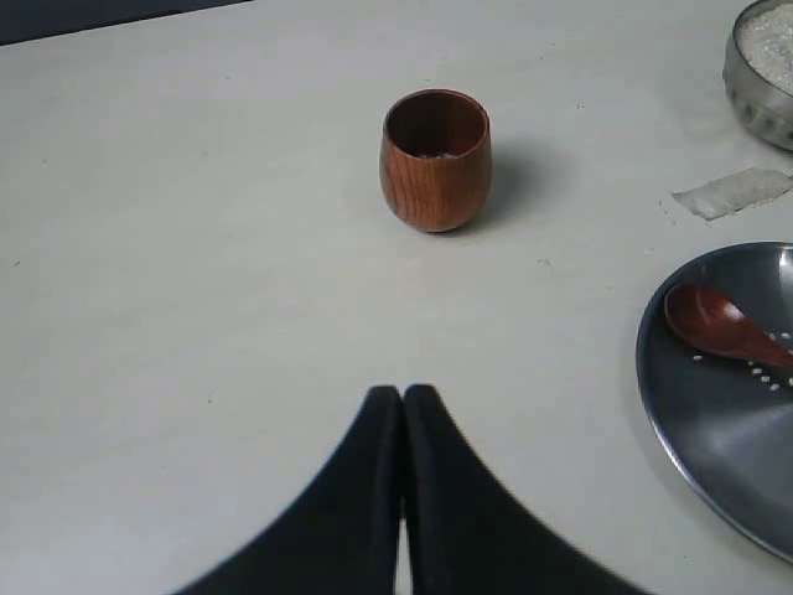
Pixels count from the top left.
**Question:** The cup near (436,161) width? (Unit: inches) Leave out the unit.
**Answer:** 2.7

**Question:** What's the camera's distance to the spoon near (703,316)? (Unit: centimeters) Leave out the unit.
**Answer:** 36.4

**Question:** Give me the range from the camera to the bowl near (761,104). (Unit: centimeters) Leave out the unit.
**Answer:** 43.8

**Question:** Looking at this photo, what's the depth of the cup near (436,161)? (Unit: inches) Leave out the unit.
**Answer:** 14.1

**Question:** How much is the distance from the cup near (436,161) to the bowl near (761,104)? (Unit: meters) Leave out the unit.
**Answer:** 0.254

